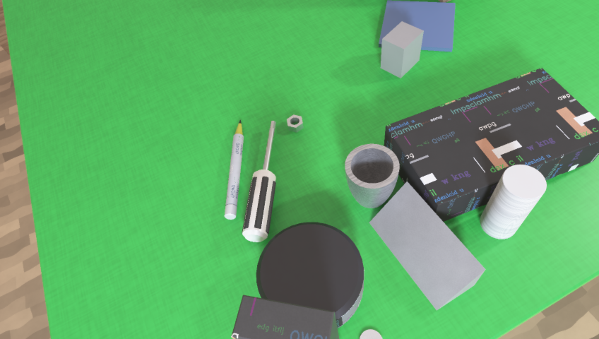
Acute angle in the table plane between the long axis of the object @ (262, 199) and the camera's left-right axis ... 85°
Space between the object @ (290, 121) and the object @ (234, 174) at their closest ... 2 in
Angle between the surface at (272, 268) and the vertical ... 90°
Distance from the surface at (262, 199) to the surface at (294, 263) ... 3 in
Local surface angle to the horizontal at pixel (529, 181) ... 0°
